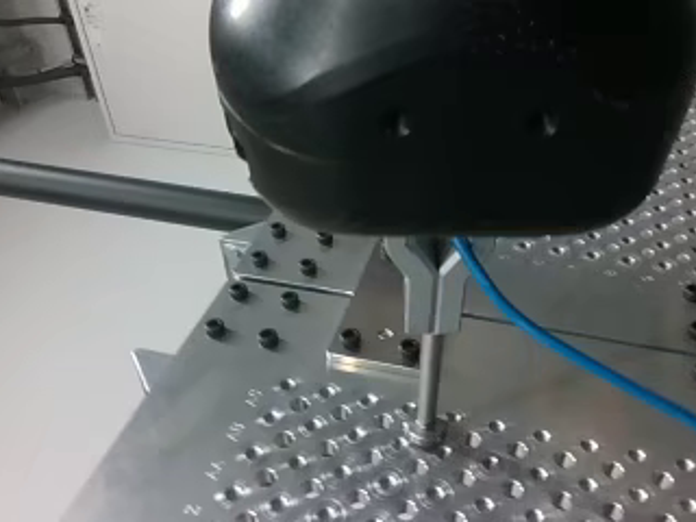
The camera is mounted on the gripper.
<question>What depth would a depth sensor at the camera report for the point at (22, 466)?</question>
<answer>It's about 45.5 in away.</answer>
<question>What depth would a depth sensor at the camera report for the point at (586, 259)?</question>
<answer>It's about 15.2 in away.</answer>
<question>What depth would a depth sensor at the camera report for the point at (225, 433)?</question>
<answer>It's about 11.7 in away.</answer>
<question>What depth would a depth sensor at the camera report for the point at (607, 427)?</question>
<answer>It's about 11.4 in away.</answer>
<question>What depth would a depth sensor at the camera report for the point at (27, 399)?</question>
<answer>It's about 49.9 in away.</answer>
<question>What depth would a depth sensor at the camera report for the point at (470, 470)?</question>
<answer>It's about 10.9 in away.</answer>
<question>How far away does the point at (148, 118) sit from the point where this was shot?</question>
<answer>About 74.4 in from the camera.</answer>
